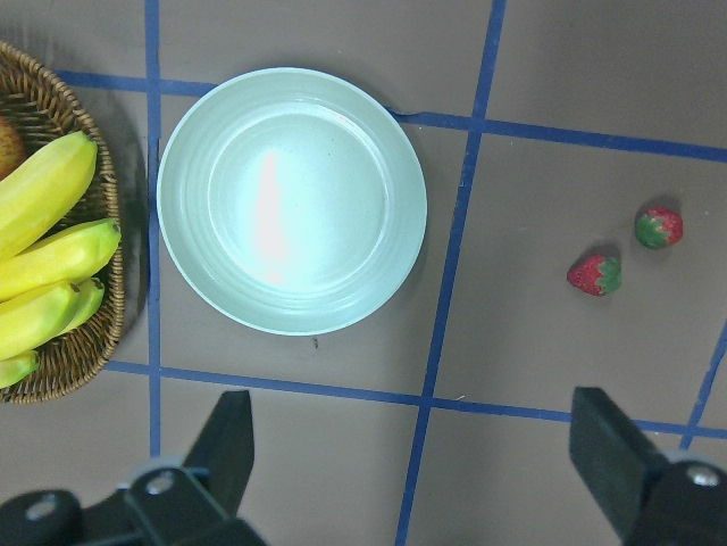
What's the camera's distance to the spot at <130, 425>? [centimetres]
48.0 centimetres, roughly.

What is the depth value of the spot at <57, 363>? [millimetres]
That's 435 millimetres.

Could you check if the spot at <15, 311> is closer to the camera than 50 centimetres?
yes

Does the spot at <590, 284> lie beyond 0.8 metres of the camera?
no

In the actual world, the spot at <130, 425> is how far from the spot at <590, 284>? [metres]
About 0.413 metres apart.

